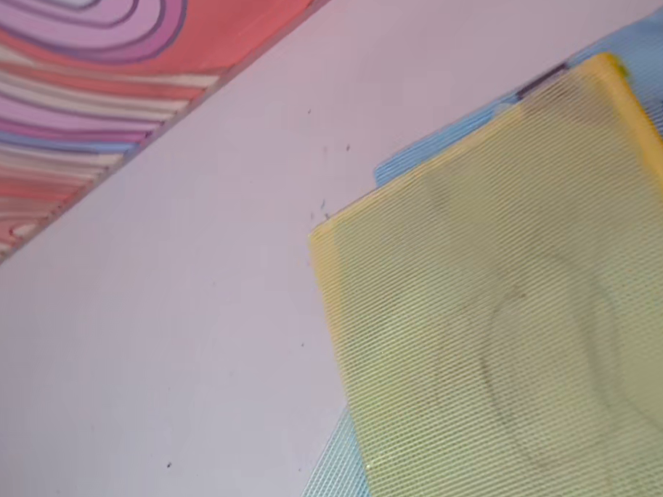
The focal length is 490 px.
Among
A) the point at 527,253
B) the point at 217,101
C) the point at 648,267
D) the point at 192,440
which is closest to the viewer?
the point at 648,267

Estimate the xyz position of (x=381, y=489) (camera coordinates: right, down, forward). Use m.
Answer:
(0.032, 0.145, 0.300)

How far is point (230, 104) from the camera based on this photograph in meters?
0.51

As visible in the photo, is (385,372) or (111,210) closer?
(385,372)

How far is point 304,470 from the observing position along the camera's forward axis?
1.105 ft

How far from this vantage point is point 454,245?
32.8 cm

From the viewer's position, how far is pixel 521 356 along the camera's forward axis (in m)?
0.28

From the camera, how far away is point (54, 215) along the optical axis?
0.61 meters

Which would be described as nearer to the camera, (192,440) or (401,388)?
(401,388)

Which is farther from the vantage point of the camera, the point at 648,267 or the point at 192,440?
the point at 192,440

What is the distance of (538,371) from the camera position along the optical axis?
26.9 centimetres

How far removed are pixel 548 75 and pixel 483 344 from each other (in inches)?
7.22

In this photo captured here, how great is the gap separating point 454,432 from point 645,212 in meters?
0.17

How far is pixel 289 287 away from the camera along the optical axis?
0.40 m

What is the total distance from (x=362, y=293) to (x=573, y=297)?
14.9 centimetres

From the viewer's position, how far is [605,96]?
0.30 meters

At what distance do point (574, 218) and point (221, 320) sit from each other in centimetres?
28.6

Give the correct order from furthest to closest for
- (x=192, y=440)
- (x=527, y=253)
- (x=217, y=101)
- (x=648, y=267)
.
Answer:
(x=217, y=101), (x=192, y=440), (x=527, y=253), (x=648, y=267)

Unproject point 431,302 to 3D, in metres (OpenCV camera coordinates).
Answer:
(0.069, 0.035, 0.324)

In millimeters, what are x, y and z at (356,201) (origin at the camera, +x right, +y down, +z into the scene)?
(22, -33, 390)

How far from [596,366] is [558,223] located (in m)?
0.09

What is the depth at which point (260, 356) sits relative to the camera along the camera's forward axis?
39.1 cm

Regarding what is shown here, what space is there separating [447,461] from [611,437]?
0.10 meters
